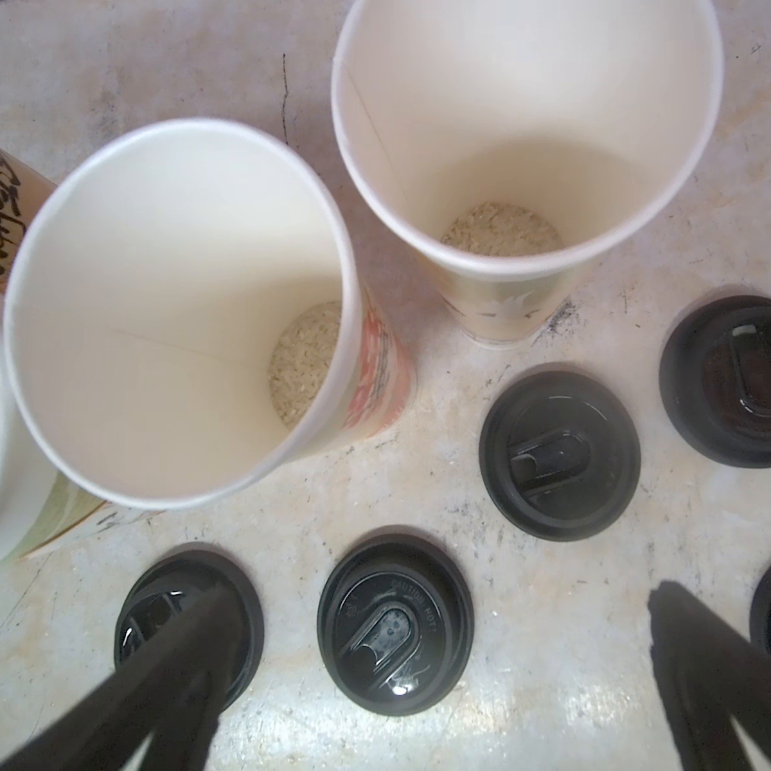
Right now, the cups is thirteen centimetres from the gripper tips.
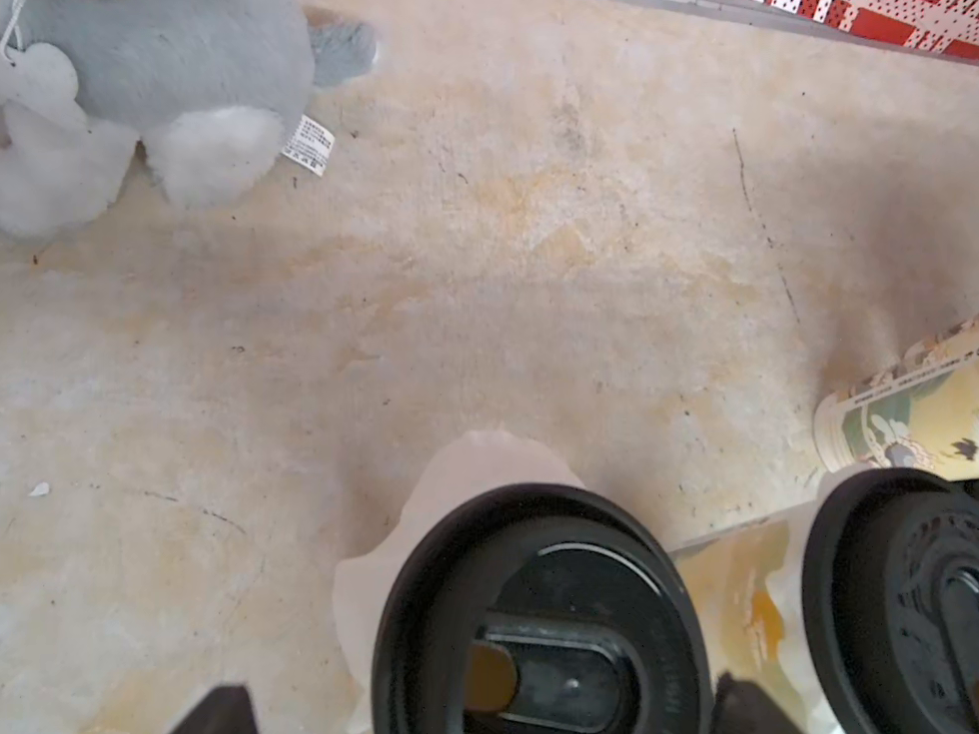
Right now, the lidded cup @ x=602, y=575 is seven centimetres from the gripper tips.
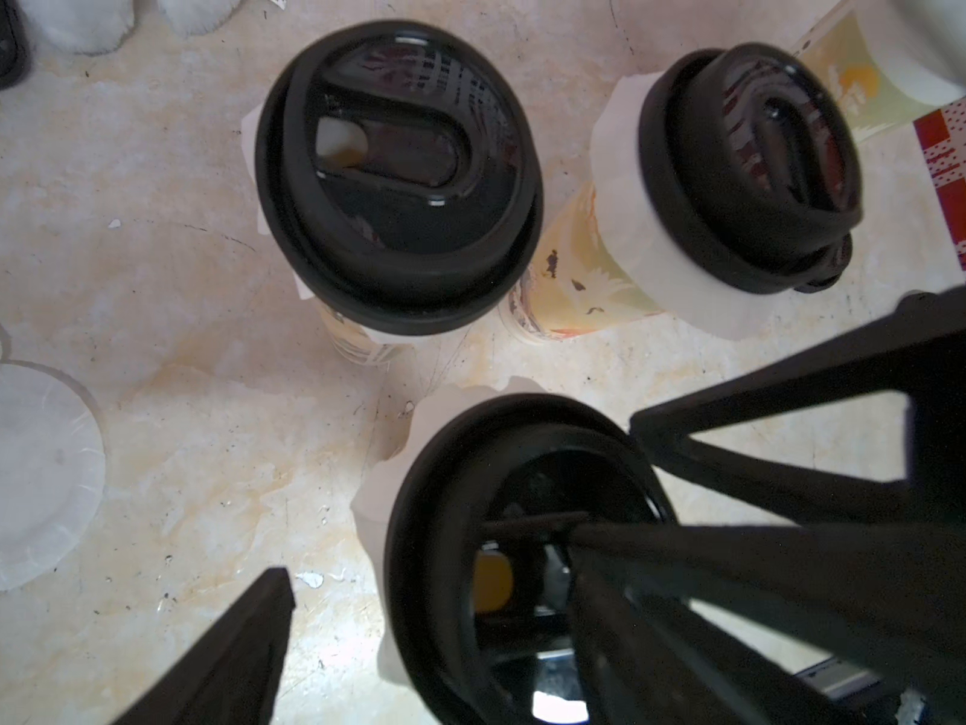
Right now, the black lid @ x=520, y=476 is three centimetres from the gripper tips.
